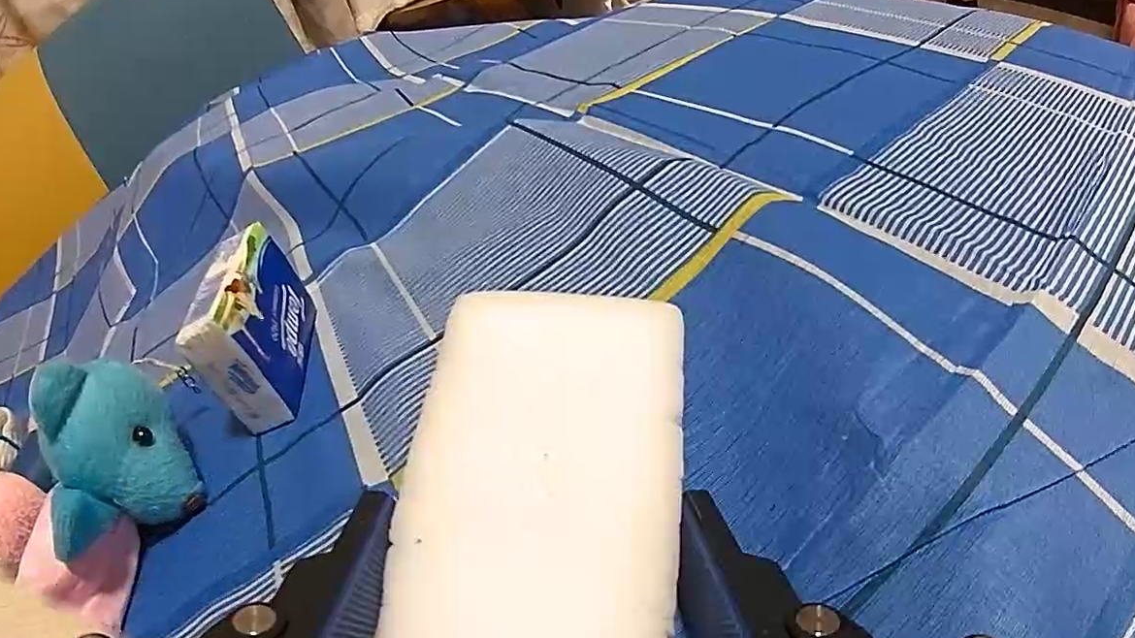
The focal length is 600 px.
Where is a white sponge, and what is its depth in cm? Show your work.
Position in the image: (549, 445)
Endpoints: (398, 498), (680, 519)
Span in the image = sqrt((680 - 398)^2 + (519 - 498)^2) = 283 px
Physical span: about 5.7 cm
Distance = focal length * physical span / span in the image = 600 * 5.7 / 283 = 12.1 cm
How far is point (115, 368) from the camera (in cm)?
18.8
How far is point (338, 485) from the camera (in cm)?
18.1
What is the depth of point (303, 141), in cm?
40.4
